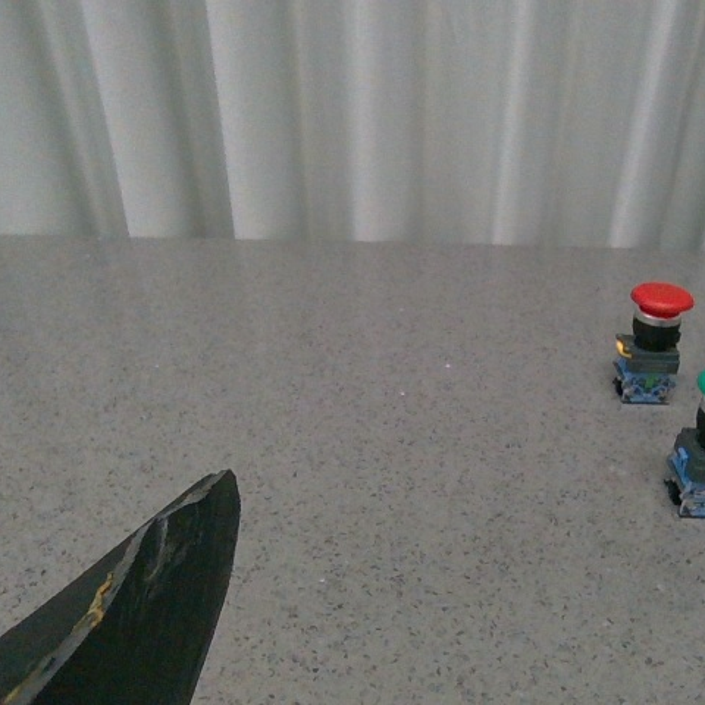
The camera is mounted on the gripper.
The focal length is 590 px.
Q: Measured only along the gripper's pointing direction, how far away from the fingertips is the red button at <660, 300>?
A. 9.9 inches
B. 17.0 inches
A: A.
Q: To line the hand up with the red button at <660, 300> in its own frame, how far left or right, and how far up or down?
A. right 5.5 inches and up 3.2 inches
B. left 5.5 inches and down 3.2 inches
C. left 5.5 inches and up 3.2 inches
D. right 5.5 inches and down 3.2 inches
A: D.
